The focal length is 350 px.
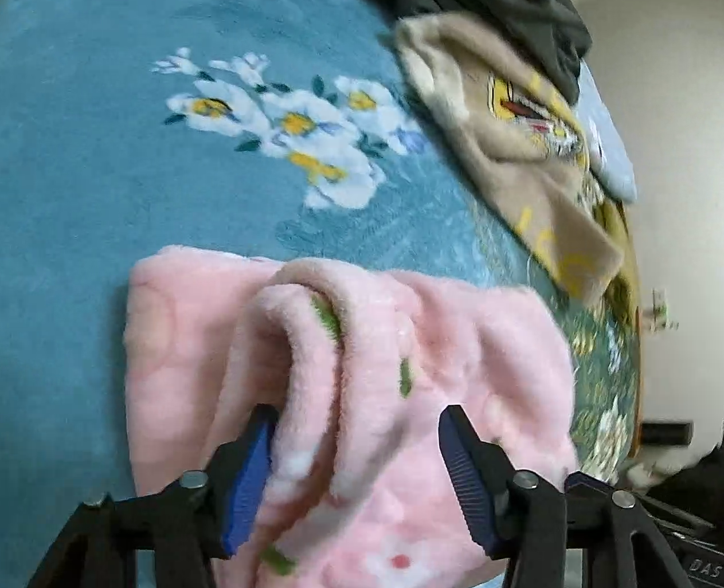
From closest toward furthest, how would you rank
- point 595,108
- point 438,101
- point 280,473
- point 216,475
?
point 216,475 → point 280,473 → point 438,101 → point 595,108

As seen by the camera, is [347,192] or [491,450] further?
[347,192]

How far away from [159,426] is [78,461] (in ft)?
0.176

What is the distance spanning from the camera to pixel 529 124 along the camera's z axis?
12.94 inches

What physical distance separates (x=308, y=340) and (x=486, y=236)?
0.261m

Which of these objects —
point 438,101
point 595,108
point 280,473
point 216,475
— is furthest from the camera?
point 595,108

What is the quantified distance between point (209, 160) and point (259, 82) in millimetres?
74

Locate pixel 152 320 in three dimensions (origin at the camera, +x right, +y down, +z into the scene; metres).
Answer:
(-0.089, 0.010, 0.130)

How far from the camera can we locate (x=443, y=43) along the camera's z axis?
286mm

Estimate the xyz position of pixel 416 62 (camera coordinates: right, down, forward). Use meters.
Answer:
(0.054, -0.228, 0.287)

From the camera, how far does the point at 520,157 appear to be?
1.051 feet

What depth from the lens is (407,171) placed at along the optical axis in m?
0.271

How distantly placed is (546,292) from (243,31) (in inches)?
16.09

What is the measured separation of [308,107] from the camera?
22.2 cm

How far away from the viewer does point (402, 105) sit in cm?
28.1

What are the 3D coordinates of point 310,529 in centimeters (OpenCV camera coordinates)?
(-1.9, 8.7, 10.8)

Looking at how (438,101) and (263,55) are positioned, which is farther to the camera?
(438,101)

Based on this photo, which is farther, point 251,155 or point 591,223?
point 591,223

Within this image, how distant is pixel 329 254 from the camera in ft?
0.701

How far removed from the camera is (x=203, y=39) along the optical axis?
17.7 centimetres

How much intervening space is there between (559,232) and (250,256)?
14.70 inches

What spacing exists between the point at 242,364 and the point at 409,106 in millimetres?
272

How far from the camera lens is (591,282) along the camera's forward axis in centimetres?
39.5
